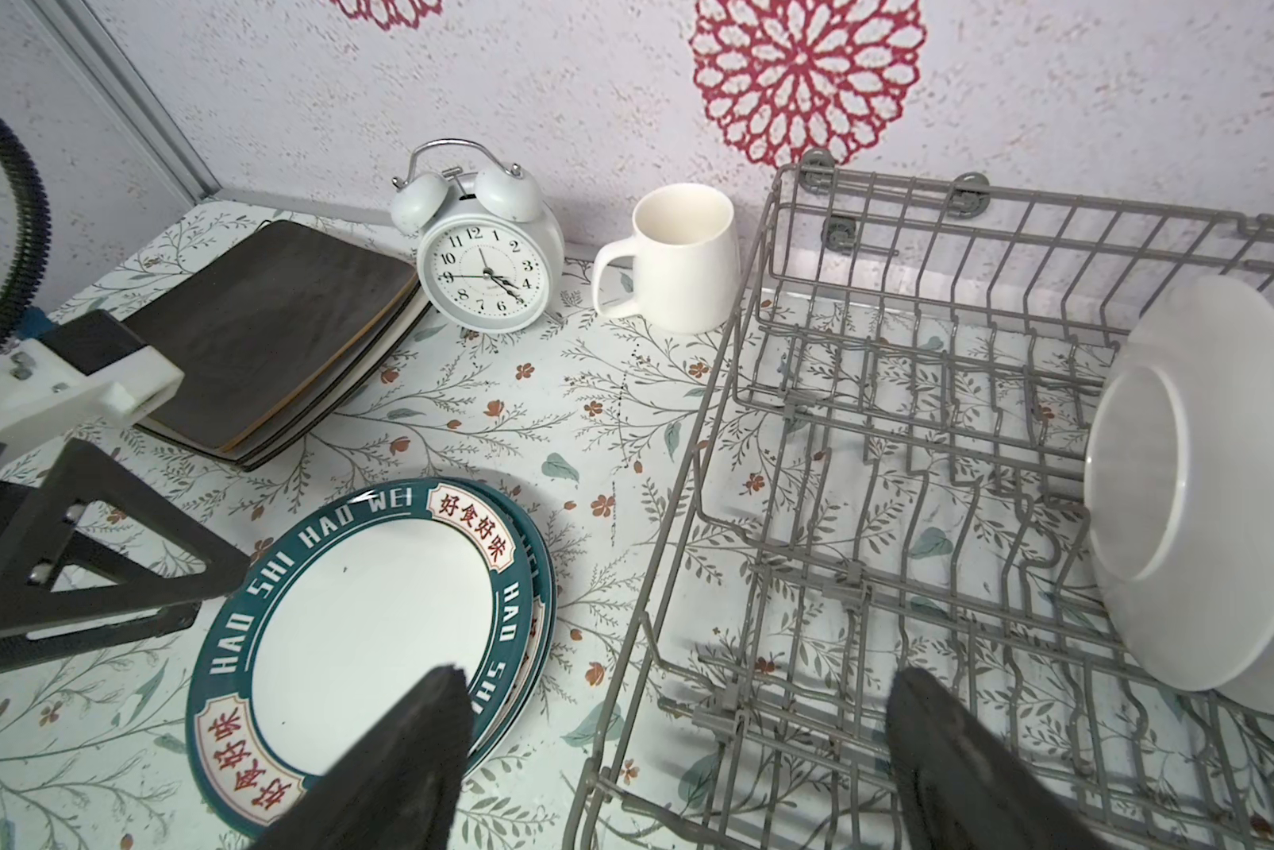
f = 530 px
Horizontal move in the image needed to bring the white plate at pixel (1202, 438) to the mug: left.
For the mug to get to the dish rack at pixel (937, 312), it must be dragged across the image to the right.
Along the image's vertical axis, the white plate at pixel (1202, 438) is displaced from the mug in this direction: down.
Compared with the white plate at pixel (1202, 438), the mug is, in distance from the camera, farther.
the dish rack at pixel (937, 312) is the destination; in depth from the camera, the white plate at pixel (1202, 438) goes farther
